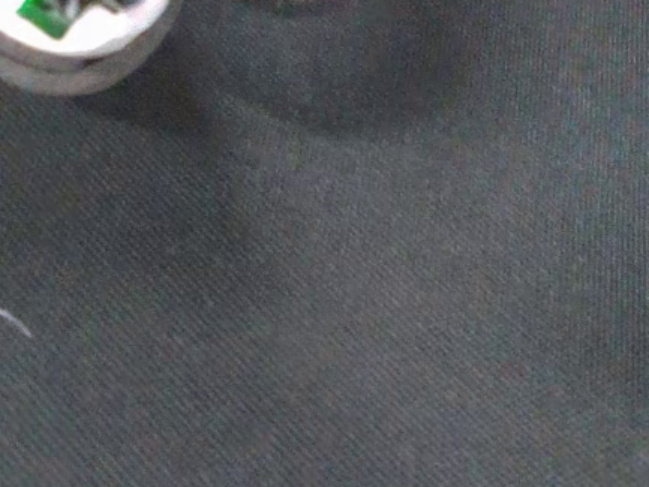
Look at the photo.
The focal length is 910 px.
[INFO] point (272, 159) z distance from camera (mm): 123
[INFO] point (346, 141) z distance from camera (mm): 126
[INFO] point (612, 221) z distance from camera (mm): 128
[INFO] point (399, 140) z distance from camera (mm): 128
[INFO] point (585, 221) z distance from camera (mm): 127
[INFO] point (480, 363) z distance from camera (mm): 114
